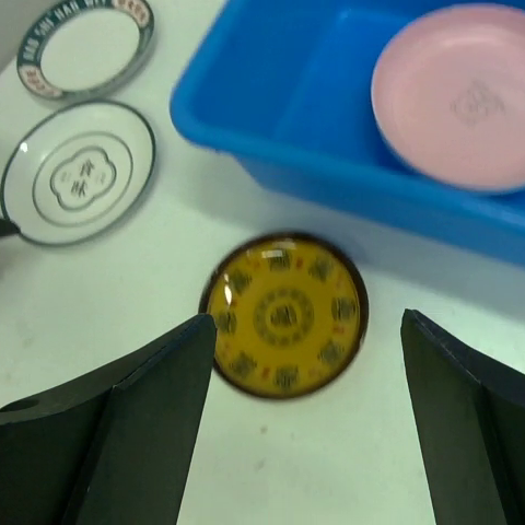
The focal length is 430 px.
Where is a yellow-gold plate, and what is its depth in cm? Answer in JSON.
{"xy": [284, 298], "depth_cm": 39.1}
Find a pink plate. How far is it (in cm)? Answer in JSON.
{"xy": [485, 92], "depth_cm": 41.1}
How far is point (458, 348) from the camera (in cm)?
10.4
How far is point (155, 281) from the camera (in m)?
0.418
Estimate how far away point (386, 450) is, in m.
0.341
